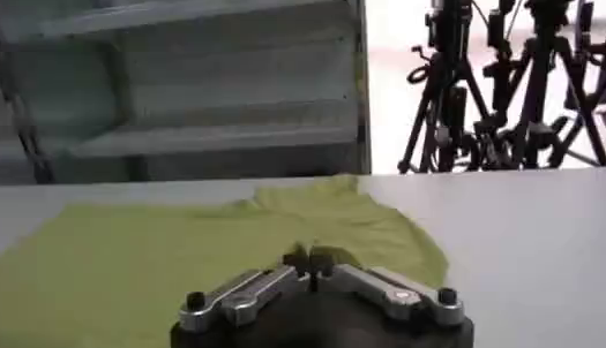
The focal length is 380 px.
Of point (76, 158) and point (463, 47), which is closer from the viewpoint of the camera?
point (463, 47)

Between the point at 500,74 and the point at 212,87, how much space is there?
0.951 m

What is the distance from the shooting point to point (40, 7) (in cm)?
112.5

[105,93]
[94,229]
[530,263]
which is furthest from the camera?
[105,93]

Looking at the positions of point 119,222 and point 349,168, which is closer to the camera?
point 119,222

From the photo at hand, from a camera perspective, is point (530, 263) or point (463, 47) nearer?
point (530, 263)

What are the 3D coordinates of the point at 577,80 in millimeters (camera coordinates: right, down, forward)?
(763, -261, 1060)

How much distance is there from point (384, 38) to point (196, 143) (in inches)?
27.95

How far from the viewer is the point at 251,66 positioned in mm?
1371

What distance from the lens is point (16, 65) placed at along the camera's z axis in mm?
1038

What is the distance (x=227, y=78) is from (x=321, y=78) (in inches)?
13.52

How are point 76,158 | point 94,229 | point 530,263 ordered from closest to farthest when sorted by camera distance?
1. point 530,263
2. point 94,229
3. point 76,158

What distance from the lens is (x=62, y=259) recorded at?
17.15 inches

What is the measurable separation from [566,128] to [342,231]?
1.199 m

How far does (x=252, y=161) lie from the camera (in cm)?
146.7

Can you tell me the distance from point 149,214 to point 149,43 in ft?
3.580

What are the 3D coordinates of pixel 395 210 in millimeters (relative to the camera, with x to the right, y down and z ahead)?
(110, 43, 455)

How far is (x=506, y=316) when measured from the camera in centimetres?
29.1

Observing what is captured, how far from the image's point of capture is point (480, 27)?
1.303 metres

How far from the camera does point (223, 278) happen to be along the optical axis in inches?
14.70

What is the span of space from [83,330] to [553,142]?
1242 millimetres

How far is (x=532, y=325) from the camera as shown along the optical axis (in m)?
0.280

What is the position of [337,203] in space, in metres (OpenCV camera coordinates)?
(0.045, 0.038, 0.495)
